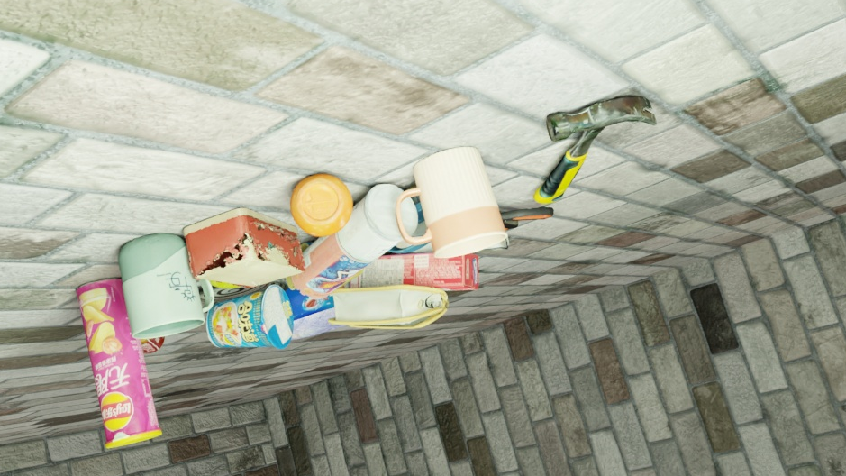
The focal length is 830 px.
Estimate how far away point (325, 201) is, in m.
0.893
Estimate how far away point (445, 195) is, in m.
0.891
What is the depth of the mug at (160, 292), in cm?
96.2
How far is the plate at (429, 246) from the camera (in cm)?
117.9
